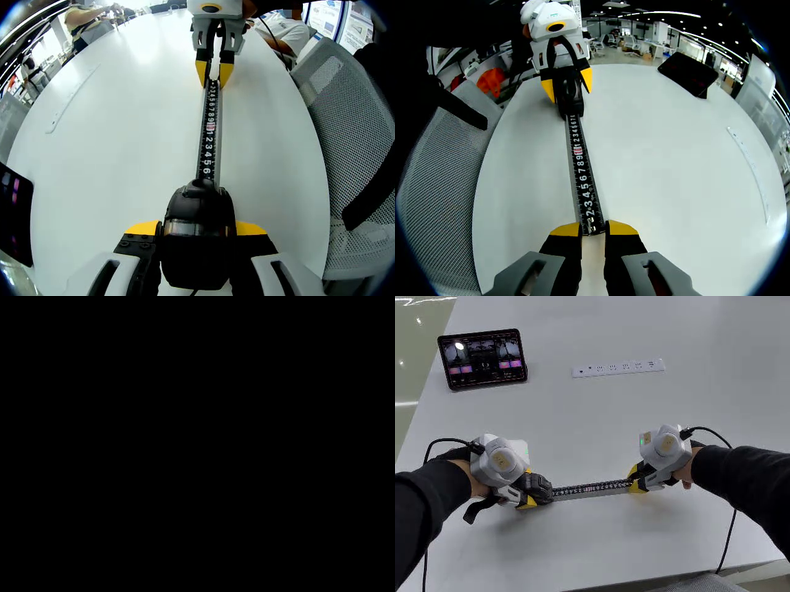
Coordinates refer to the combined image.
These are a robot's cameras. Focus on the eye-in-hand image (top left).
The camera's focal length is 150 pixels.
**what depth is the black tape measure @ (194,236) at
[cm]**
6.9 centimetres.

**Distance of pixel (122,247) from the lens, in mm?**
63 millimetres.

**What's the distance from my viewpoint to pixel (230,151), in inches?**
7.4 inches.

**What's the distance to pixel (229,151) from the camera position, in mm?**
189 millimetres.

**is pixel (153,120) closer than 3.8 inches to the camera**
No.

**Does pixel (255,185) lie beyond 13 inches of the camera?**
No.

